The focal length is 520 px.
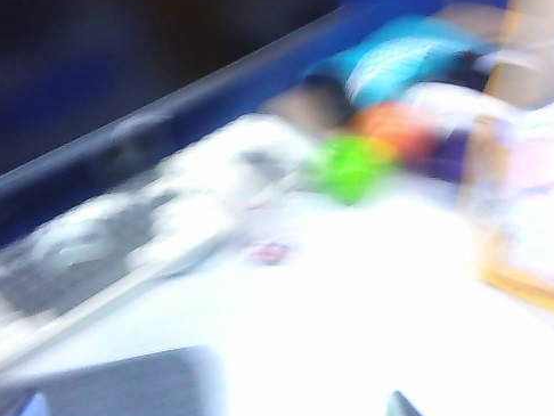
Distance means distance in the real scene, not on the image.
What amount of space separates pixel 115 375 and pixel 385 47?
592 mm

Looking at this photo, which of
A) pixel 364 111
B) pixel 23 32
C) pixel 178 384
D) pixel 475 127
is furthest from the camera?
pixel 364 111

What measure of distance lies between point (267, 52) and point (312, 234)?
21.4 centimetres

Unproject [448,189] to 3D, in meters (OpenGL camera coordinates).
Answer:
(0.205, 0.022, -0.627)

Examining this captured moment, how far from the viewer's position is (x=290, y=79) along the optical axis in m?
0.76

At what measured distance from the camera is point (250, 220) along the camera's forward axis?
2.053 feet

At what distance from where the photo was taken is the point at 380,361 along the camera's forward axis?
18.55 inches

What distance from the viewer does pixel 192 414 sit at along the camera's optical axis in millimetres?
437

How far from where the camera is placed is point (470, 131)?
0.60 metres

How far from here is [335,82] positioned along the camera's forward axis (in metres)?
0.79

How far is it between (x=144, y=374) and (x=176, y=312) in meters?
0.09

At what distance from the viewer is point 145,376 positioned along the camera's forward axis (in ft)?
1.54

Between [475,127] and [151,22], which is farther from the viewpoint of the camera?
[475,127]

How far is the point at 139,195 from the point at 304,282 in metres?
0.23

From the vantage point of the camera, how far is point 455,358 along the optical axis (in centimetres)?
46.2

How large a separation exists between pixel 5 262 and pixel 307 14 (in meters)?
0.44

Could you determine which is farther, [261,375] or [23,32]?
[261,375]

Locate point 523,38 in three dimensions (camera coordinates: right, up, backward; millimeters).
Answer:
(180, 124, -380)

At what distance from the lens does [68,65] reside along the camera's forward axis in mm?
453

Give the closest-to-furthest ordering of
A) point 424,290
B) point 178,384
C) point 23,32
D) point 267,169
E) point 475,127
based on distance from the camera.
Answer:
point 23,32
point 178,384
point 424,290
point 475,127
point 267,169

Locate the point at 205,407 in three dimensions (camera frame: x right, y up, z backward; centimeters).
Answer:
(-6.0, -16.7, -44.1)

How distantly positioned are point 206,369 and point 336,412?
11.8 cm

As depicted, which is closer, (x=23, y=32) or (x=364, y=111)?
(x=23, y=32)
